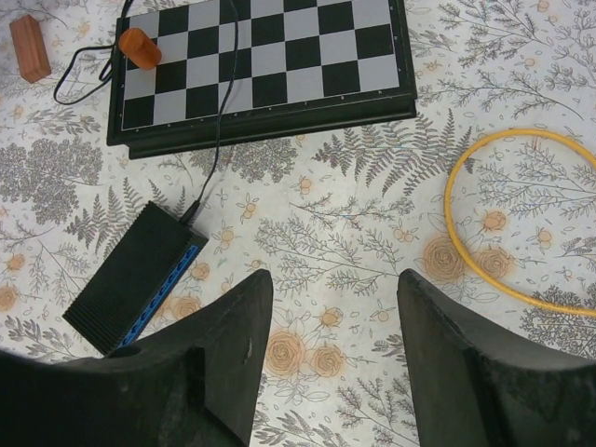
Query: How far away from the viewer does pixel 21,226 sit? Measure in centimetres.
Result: 48.2 centimetres
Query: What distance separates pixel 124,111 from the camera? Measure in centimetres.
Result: 43.9 centimetres
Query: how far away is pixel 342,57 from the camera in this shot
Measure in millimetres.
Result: 391 millimetres
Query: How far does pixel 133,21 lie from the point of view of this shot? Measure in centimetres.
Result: 47.2 centimetres
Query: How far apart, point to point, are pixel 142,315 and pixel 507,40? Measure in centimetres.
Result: 45.4 centimetres
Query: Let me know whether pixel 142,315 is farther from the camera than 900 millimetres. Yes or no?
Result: no
